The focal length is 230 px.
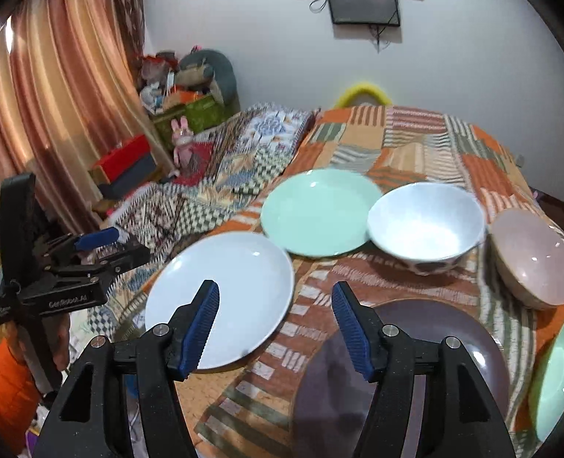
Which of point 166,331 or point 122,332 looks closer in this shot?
point 166,331

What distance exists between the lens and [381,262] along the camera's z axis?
243 mm

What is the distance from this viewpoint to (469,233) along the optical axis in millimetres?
193

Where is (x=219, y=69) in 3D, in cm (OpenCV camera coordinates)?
(-42.2, -111.2, 125.8)

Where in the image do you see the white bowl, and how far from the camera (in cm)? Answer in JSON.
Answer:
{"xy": [426, 225], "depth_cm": 25.9}

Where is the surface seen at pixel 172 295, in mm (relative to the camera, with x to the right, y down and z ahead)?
(-146, 88, 268)

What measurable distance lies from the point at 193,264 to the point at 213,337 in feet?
0.39

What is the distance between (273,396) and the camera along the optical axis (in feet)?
0.53

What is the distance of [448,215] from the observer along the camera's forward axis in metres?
0.24

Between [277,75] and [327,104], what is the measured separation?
0.40 metres

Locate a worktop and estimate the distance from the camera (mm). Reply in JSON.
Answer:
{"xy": [408, 141], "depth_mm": 516}

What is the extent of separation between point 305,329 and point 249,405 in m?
0.09

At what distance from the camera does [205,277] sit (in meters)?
0.29

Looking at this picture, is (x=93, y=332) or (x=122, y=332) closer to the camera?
(x=122, y=332)

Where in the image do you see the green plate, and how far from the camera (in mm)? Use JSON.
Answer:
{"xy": [318, 211], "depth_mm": 340}

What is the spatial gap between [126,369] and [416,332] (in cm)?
20.9

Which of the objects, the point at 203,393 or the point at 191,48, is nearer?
the point at 203,393

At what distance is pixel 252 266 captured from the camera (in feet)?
0.91

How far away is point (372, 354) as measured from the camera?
66 mm

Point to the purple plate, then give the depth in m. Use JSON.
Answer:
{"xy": [458, 324], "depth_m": 0.146}

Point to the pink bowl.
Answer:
(534, 263)

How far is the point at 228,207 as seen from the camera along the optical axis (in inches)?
22.16
